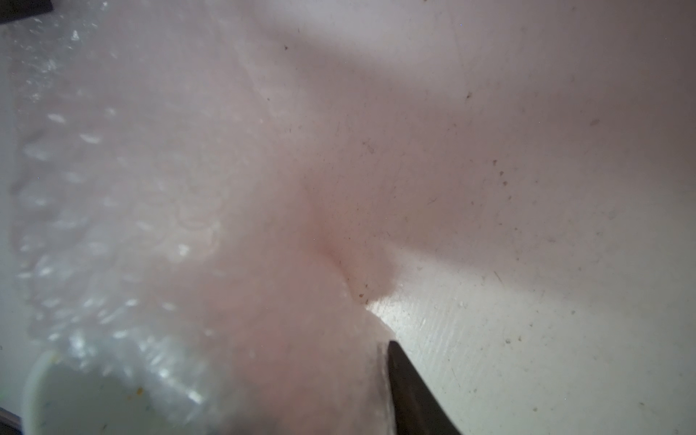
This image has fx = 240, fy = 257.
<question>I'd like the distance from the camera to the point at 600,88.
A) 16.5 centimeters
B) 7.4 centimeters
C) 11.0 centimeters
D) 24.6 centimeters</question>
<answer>C</answer>
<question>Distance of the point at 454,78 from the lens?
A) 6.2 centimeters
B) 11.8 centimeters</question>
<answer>B</answer>
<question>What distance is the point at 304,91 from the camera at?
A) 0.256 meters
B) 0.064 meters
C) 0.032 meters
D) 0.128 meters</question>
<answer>D</answer>
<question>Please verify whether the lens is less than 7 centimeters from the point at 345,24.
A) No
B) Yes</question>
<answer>A</answer>
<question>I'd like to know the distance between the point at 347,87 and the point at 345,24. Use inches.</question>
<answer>1.1 inches</answer>
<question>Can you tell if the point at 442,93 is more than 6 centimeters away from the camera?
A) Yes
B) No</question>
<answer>A</answer>
